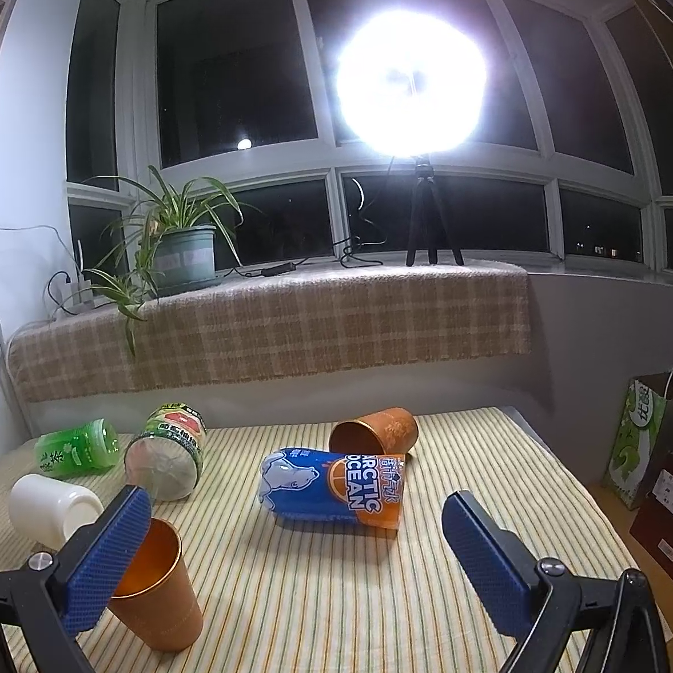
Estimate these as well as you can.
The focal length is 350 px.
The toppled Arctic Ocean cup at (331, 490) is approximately 2.5 inches in width.
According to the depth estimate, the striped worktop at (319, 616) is 8.3 inches from the camera.
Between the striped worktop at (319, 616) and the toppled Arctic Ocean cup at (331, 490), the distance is 4.0 inches.
